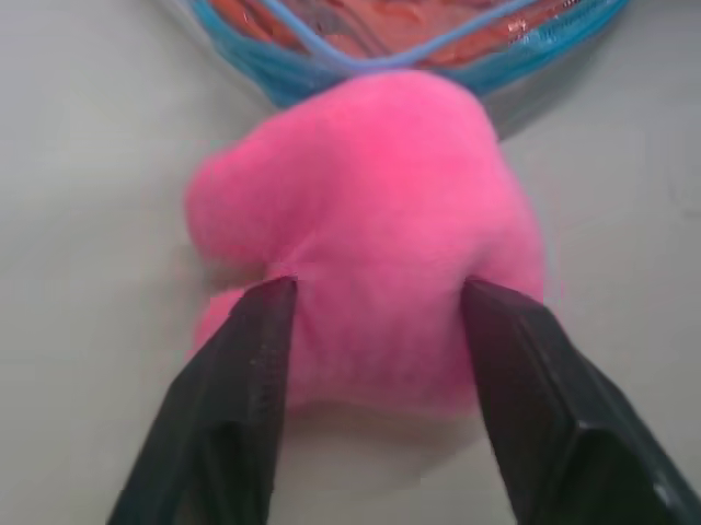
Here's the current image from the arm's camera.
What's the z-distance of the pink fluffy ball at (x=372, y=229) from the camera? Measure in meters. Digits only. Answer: 0.089
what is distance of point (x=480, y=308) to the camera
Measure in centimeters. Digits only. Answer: 8.2
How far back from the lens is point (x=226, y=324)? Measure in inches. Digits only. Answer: 2.9
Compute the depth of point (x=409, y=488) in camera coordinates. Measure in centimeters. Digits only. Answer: 9.7
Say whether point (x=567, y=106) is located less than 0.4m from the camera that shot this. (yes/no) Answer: yes
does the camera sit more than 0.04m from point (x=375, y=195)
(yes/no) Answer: yes
